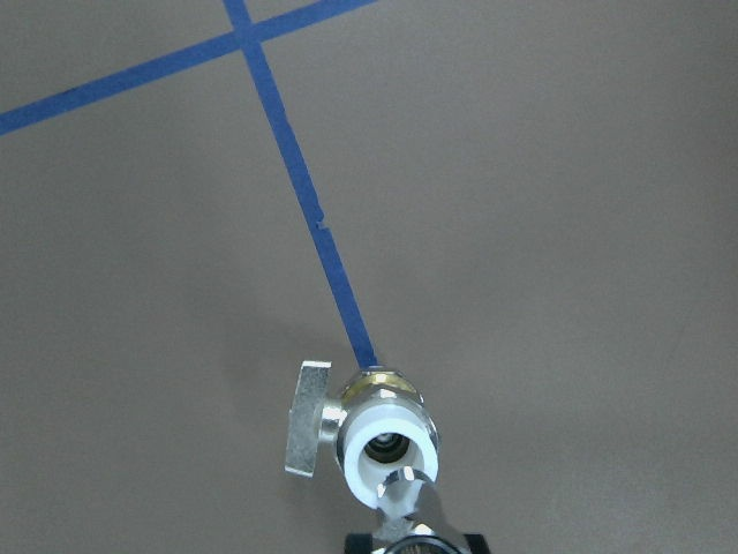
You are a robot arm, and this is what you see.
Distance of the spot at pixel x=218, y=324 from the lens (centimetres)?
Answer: I'd say 27 cm.
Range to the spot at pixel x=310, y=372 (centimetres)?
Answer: About 23 cm.
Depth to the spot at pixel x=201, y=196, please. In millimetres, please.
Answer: I'd estimate 270 mm.
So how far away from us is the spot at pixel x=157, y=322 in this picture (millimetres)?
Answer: About 271 mm from the camera.
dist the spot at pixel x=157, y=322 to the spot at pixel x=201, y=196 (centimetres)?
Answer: It's about 7 cm.
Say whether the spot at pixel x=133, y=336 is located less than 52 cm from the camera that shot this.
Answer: yes
